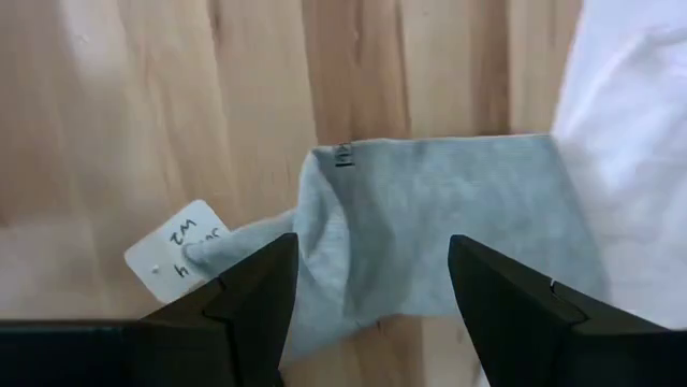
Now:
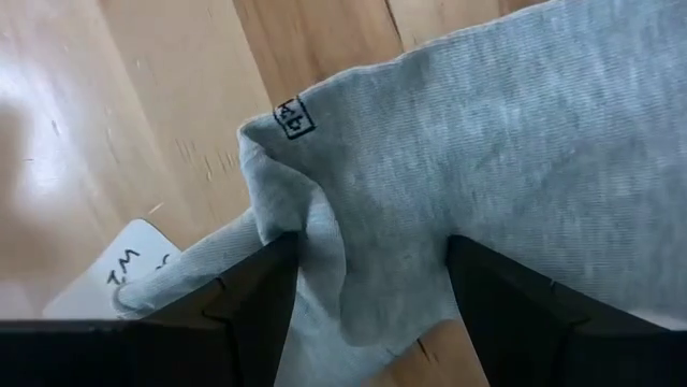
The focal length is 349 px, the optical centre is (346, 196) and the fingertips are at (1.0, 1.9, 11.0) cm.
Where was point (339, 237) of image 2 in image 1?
[349, 242]
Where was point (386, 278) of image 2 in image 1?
[367, 278]
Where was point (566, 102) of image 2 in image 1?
[496, 190]
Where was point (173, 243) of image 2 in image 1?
[222, 221]
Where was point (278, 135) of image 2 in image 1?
[331, 161]
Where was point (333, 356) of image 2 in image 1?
[320, 318]
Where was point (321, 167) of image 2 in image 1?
[348, 191]
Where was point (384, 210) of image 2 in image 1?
[375, 231]
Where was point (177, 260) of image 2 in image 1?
[231, 234]
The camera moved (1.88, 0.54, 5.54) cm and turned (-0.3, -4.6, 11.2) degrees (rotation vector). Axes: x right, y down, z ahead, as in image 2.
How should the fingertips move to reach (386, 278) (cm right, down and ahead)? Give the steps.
In image 1: (367, 278)
Lens distortion: small
With the camera's turn undone = (367, 278) rotated by (0.3, 4.6, -11.2) degrees = (411, 268)
Shift in x = 411 − 386 = 25 px
Pixels from centre = 411 − 346 = 65 px
Depth = (focal length × move right − pixels from centre × move ahead) ÷ shift = (349 × 1.88 − 65 × 5.54) ÷ 25 = (656.12 − 360.1) ÷ 25 = 296.02 ÷ 25 = 11.8 cm
Right of the camera = (x − centre x) × depth ÷ focal length = (386 − 346) × 11.8 ÷ 349 = 1.4 cm
Down from the camera = (y − centre y) × depth ÷ focal length = (278 − 196) × 11.8 ÷ 349 = 2.8 cm
From the fingertips = (right, down, depth) − fingertips = (1.4, 2.8, 11.8) − (1.0, 1.9, 11.0) = (0.4, 0.9, 0.8) cm
Between the fingers? maybe
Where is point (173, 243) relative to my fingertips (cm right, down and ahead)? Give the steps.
In image 1: (222, 221)
Lens distortion: small
With the camera's turn undone = (222, 221) rotated by (0.3, 4.6, -11.2) degrees = (259, 239)
Shift in x = 259 − 173 = 86 px
Pixels from centre = 259 − 346 = -87 px
Depth = (focal length × move right − pixels from centre × move ahead) ÷ shift = (349 × 1.88 − (-87) × 5.54) ÷ 86 = (656.12 − (-481.98)) ÷ 86 = 1138.1 ÷ 86 = 13.2 cm
Right of the camera = (x − centre x) × depth ÷ focal length = (173 − 346) × 13.2 ÷ 349 = -6.5 cm
Down from the camera = (y − centre y) × depth ÷ focal length = (243 − 196) × 13.2 ÷ 349 = 1.8 cm
From the fingertips = (right, down, depth) − fingertips = (-6.5, 1.8, 13.2) − (1.0, 1.9, 11.0) = (-7.5, -0.1, 2.2) cm
Between the fingers? no
